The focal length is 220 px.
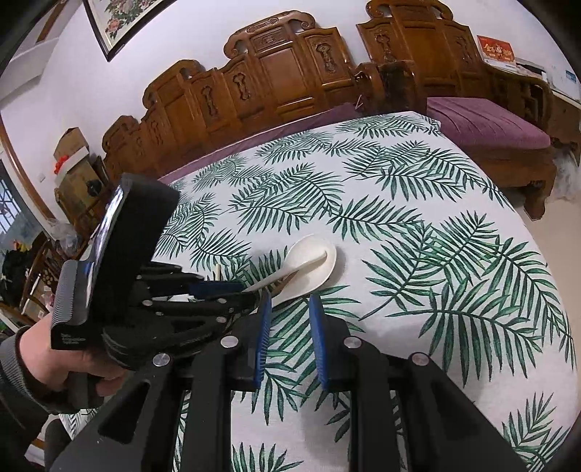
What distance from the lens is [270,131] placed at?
102.2cm

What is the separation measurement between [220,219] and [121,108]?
177.2 centimetres

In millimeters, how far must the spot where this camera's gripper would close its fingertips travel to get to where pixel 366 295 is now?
85

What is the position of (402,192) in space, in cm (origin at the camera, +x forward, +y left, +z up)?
(25.1, -14.2, 6.7)

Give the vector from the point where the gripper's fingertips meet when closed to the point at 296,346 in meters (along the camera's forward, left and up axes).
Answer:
(0.045, -0.005, -0.048)

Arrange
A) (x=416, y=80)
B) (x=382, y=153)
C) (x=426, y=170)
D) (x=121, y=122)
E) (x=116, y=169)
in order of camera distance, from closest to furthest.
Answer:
(x=426, y=170) < (x=382, y=153) < (x=416, y=80) < (x=121, y=122) < (x=116, y=169)

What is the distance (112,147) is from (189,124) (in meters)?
0.925

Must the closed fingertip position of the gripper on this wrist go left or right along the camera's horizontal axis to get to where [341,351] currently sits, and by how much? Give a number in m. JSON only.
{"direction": "right", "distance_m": 0.019}

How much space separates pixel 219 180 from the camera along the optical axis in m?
0.494

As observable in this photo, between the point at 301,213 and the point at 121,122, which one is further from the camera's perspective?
the point at 121,122

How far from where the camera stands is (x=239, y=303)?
19.2 cm

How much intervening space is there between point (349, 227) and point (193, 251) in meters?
0.236

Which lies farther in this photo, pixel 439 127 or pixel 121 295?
pixel 439 127

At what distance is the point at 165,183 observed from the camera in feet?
3.909

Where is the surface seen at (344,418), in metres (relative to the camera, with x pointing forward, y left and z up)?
(0.119, -0.039, -0.123)

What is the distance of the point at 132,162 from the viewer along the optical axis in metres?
1.404

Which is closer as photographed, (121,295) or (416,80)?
(121,295)

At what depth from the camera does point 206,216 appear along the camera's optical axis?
1.289 ft

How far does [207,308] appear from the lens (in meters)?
0.149

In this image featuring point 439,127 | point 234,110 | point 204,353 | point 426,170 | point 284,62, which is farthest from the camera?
point 234,110

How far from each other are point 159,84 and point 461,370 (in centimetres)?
175.5

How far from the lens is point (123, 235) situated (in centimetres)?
8.6

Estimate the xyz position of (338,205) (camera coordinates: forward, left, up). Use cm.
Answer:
(27.6, -6.3, 5.1)

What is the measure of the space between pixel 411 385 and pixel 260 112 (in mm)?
1287

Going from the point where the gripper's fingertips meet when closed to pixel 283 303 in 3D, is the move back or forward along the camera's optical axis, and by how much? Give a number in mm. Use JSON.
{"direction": "forward", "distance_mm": 79}

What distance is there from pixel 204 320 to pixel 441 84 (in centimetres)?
137.1

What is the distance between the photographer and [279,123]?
3.548 ft
